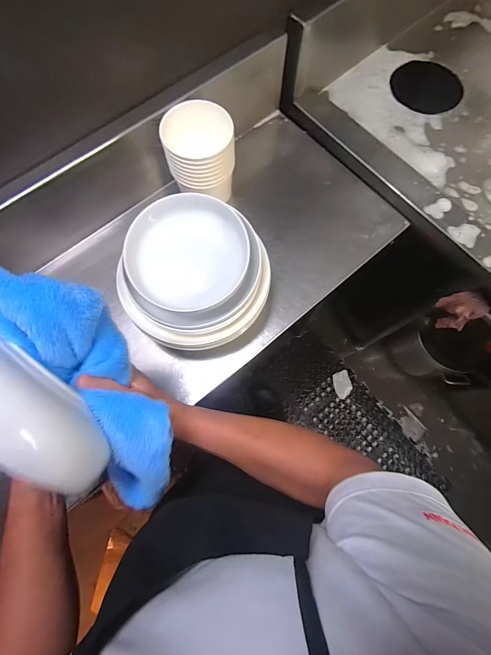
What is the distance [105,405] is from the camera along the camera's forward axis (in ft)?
0.928

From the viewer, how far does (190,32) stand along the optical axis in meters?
0.561

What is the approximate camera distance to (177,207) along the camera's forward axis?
0.495 m

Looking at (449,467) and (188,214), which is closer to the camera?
(188,214)

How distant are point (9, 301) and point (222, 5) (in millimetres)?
657

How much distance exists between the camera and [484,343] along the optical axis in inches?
45.75

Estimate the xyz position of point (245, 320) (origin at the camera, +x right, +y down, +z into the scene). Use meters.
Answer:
(0.000, -0.011, 0.530)

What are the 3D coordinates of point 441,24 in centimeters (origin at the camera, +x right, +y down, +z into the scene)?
(51.2, -79.1, 81.5)

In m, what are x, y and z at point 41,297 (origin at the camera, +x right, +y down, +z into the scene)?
(-0.168, -0.025, 0.256)

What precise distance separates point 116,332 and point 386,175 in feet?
2.174

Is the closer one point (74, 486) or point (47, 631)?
point (74, 486)

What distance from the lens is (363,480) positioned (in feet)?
0.972

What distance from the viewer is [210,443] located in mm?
370

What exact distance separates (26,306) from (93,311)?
0.050 meters

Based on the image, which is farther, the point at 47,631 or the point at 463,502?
the point at 463,502

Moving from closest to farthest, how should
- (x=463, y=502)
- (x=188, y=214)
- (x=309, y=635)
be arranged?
1. (x=309, y=635)
2. (x=188, y=214)
3. (x=463, y=502)

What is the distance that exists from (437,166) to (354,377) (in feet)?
2.931

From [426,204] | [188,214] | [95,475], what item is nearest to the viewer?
[95,475]

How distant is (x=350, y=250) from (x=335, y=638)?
0.578 m

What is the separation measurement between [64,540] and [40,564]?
0.028 m

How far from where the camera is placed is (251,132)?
72.7cm

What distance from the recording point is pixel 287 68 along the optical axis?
2.120ft

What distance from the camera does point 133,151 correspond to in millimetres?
595
